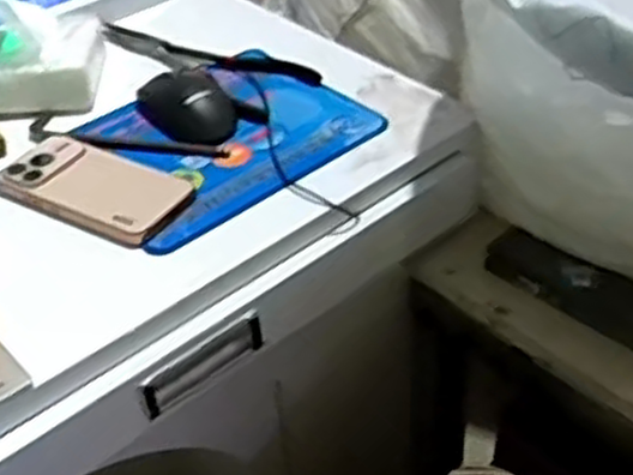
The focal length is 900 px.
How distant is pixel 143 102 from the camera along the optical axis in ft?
2.676

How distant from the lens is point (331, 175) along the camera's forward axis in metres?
0.744

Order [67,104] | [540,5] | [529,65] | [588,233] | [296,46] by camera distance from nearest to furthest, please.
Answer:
[540,5] → [529,65] → [588,233] → [67,104] → [296,46]

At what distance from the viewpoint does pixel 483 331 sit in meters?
0.782

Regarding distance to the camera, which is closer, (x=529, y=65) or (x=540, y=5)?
(x=540, y=5)

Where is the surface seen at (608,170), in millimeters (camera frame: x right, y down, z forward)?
(207, -47, 634)

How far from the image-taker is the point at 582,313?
0.751 m

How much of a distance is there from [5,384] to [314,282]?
315mm

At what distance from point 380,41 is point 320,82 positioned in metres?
0.301

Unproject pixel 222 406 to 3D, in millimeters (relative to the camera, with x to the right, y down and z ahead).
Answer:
(-77, 138, 740)

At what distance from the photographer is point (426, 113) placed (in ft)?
2.628

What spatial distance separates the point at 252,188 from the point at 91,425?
0.222m

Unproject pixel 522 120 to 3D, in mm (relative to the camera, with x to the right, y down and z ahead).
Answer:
(154, -87, 672)

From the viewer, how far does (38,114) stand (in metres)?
0.834

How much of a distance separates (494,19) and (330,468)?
19.07 inches

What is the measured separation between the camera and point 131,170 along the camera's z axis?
0.748 metres

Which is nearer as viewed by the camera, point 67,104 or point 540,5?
point 540,5

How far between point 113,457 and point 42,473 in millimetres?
53

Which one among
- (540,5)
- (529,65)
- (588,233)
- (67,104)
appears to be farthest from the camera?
(67,104)

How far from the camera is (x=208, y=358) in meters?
0.682

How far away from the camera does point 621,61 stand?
0.543m

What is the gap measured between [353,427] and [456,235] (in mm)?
224

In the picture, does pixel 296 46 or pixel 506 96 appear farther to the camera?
pixel 296 46
